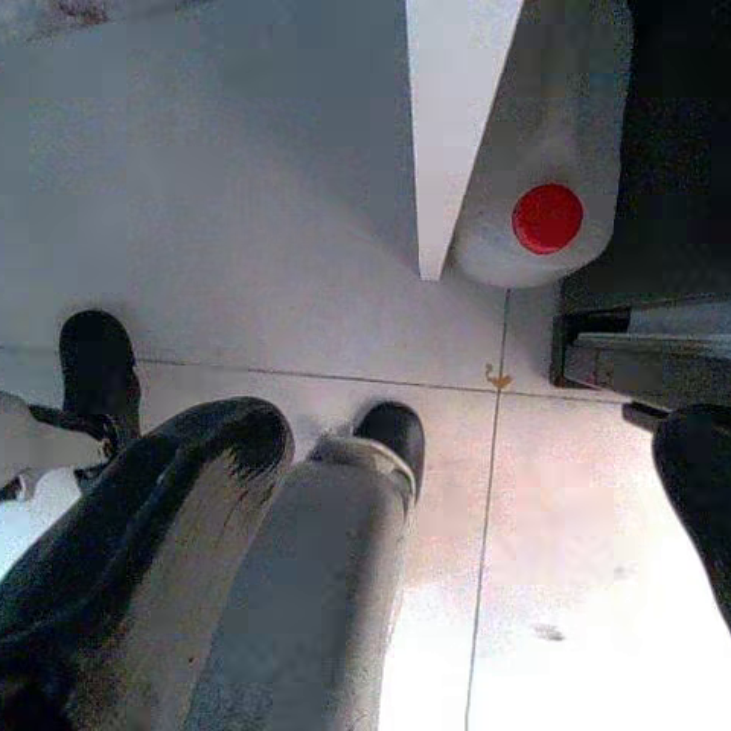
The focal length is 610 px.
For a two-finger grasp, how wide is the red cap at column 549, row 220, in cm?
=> 5 centimeters
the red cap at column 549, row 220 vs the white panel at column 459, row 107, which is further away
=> the red cap
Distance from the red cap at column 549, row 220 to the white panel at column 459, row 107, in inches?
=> 10 inches
